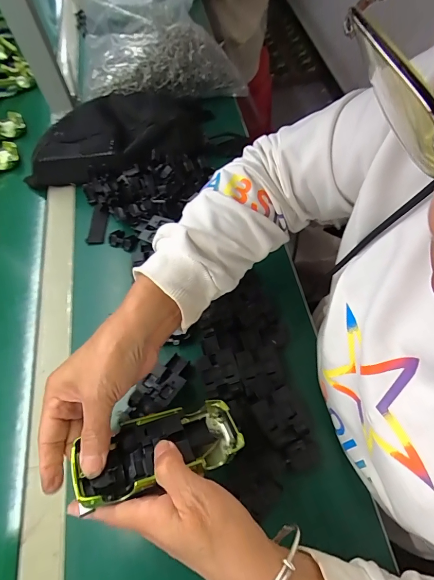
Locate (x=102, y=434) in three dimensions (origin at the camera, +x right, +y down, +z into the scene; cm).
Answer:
(-8.6, 10.8, 25.9)

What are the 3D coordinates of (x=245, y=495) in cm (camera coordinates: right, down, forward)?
(2.6, 19.2, 32.4)

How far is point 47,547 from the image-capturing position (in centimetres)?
32.5

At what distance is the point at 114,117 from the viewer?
0.544 metres

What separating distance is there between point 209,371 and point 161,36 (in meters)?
0.550

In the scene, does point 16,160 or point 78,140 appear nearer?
point 78,140

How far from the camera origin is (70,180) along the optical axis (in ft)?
1.782

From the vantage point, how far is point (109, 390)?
10.11 inches

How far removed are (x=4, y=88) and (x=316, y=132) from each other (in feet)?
2.295

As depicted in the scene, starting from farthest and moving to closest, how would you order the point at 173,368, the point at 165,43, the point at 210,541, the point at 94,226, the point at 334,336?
1. the point at 165,43
2. the point at 94,226
3. the point at 173,368
4. the point at 334,336
5. the point at 210,541

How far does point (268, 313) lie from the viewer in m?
0.418

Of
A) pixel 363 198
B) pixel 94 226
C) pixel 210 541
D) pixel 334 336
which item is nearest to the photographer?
pixel 210 541

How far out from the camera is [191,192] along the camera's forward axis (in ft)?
1.664

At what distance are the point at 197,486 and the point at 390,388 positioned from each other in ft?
0.504

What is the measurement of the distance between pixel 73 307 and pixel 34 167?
9.33 inches

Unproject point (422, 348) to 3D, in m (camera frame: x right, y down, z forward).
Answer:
(0.134, 0.038, 0.225)

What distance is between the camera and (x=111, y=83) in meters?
0.584

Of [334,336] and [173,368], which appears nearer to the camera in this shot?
[334,336]

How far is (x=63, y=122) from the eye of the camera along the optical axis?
0.563 meters

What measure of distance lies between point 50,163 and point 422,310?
20.85 inches

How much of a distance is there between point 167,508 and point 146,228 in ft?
1.137

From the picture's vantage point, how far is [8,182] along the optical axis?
58.3 cm

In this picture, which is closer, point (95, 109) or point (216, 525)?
point (216, 525)
